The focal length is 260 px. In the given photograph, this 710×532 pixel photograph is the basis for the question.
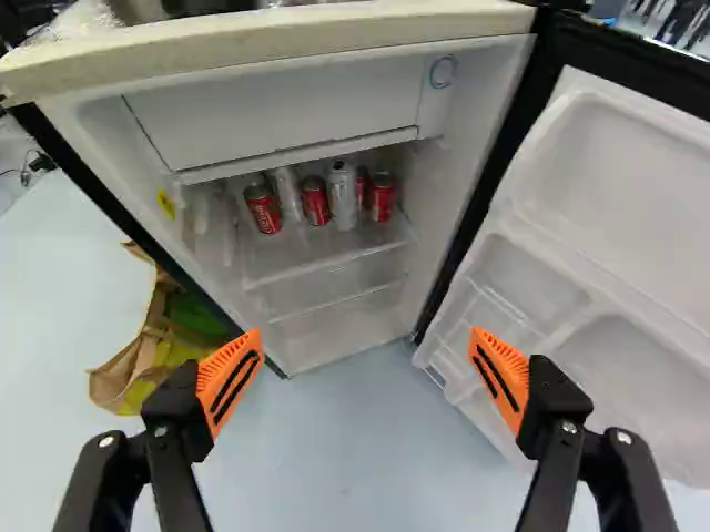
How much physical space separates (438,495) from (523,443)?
0.70 meters

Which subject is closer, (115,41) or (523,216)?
(115,41)

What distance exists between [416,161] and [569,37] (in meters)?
0.31

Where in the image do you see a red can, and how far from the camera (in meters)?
(263, 212), 0.551 meters

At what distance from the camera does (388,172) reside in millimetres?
574

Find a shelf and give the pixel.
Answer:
[312, 258]

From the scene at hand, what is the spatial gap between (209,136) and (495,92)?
329mm

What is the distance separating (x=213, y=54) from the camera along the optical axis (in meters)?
0.18

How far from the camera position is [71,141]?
195mm

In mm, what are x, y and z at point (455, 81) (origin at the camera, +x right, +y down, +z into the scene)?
(119, -265, 349)

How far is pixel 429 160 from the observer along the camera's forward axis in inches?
18.73

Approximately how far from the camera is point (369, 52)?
212 mm

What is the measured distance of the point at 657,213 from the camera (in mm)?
226

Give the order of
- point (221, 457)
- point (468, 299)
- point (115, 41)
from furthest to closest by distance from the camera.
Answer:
point (221, 457) → point (468, 299) → point (115, 41)

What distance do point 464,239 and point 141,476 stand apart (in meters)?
0.46

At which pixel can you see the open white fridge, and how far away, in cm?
(279, 33), 18.2 cm

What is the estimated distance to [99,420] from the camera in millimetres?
710

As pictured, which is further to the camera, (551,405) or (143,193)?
(143,193)

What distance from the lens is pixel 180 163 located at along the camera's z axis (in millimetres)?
310

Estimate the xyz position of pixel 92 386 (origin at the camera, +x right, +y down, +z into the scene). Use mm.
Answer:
(-565, 222, 526)
